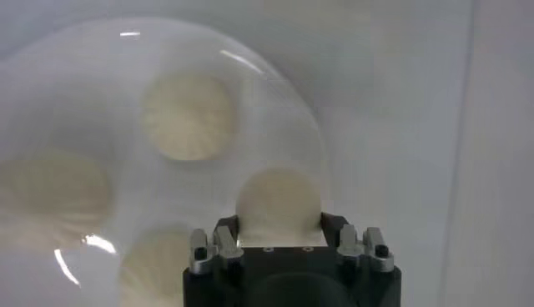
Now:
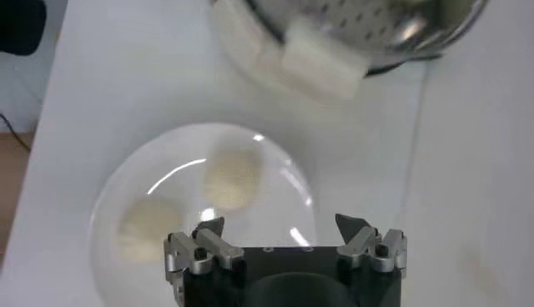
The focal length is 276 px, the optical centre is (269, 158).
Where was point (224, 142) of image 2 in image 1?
[175, 51]
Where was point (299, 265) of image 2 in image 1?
on the gripper
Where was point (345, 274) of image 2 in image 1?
on the gripper
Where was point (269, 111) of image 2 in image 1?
[247, 13]
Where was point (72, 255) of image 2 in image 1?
out of view
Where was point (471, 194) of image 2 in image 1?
out of view
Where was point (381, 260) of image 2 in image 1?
on the gripper
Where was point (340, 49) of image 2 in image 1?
out of view
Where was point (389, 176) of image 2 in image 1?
[428, 115]
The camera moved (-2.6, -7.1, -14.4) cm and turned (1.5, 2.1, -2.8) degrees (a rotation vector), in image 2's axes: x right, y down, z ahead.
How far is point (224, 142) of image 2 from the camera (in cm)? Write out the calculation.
Same point in image 1: (175, 51)
Lens distortion: small
Without the rotation = (175, 51) rotated by (-1.5, -2.1, 2.8) degrees = (170, 53)
Disparity in y = 53 - 142 = -89 px
Pixels from centre = 53 - 158 = -105 px
Depth = (focal length * move down - pixels from centre * move ahead) / disparity = (276 * (-7.1) - (-105) * (-14.4)) / (-89) = (-1959.6 - 1512) / (-89) = -3471.6 / (-89) = 39.0 cm
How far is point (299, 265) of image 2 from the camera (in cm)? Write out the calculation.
Same point in image 1: it moves with the camera, so can't triangulate
Depth by eye ≈ 15.0 cm
